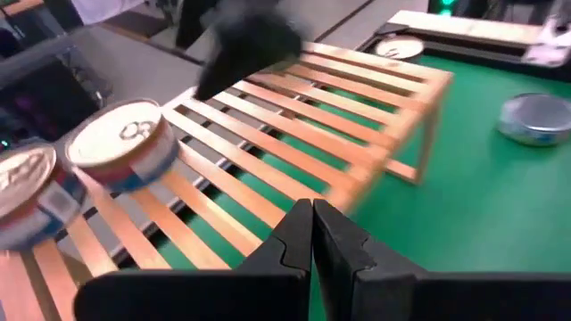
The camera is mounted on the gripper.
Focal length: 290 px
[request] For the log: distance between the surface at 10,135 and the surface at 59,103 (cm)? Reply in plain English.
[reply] The real-world distance between the surface at 10,135 and the surface at 59,103 is approximately 56.9 centimetres.
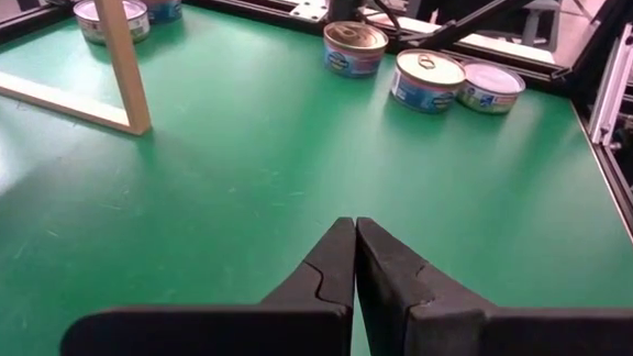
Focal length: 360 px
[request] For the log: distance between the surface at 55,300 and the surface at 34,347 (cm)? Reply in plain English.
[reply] The real-world distance between the surface at 55,300 and the surface at 34,347 is approximately 2.9 centimetres.
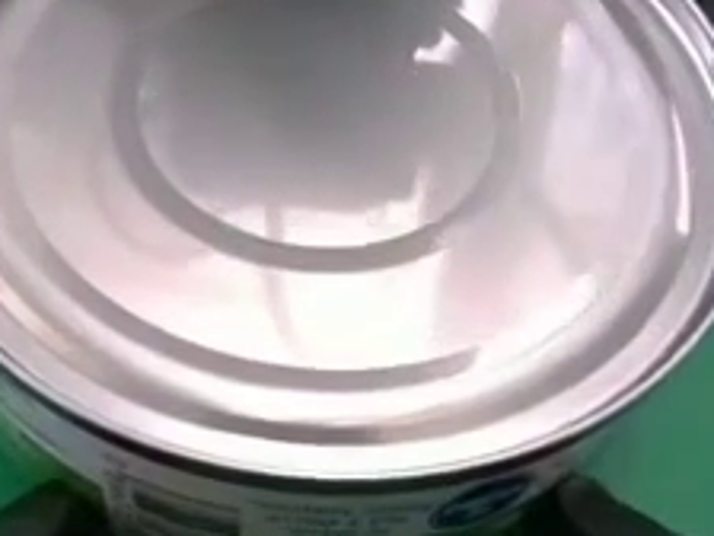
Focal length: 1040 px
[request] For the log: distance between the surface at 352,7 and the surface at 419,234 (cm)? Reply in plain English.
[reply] The real-world distance between the surface at 352,7 and the surface at 419,234 is approximately 3.0 centimetres.
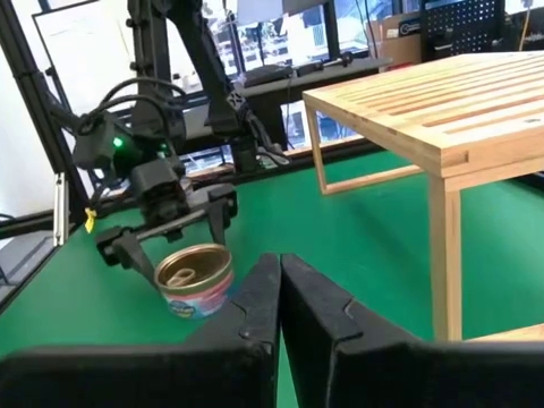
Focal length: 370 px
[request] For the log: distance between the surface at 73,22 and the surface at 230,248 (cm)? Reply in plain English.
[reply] The real-world distance between the surface at 73,22 and the surface at 230,248 is approximately 307.2 centimetres.
